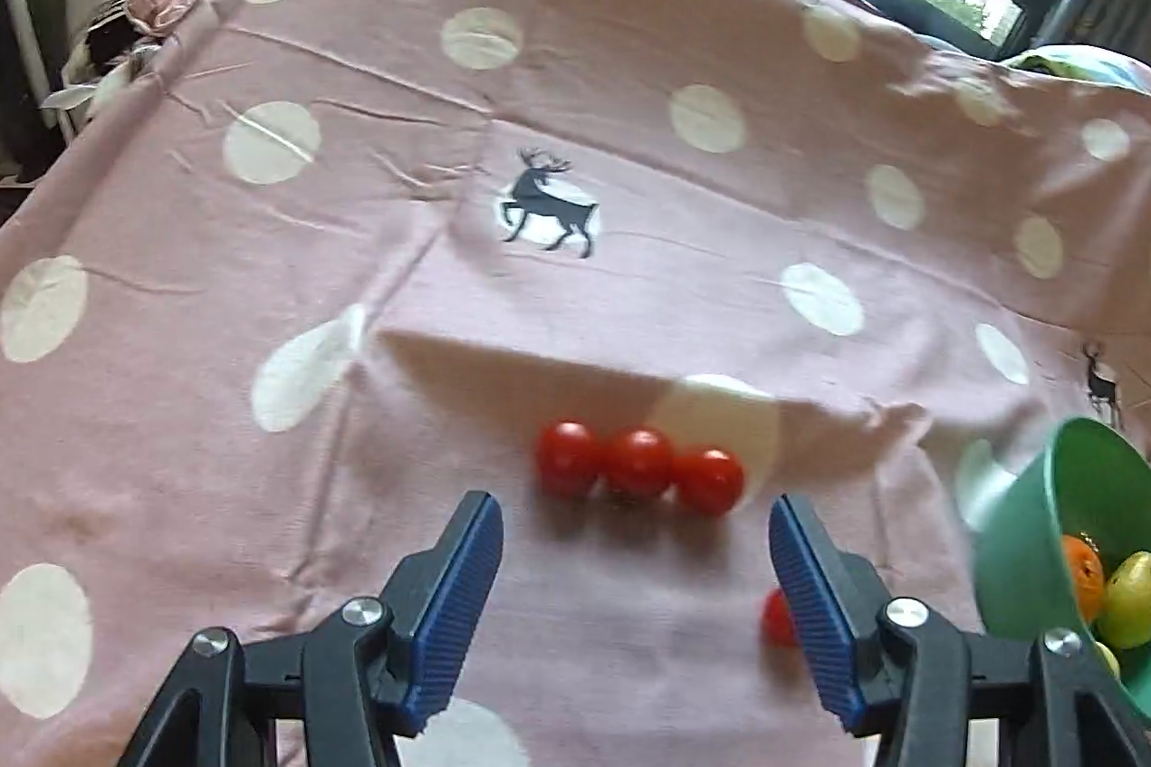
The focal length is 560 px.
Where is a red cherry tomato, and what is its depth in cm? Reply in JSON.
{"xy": [711, 475], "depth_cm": 21.9}
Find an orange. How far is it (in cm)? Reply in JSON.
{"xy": [1088, 578], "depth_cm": 20.1}
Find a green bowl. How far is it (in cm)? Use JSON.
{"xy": [1088, 484], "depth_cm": 26.8}
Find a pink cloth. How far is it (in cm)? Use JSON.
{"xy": [278, 312], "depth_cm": 22.8}
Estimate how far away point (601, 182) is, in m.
0.36
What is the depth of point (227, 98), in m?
0.25
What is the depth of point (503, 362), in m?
0.22
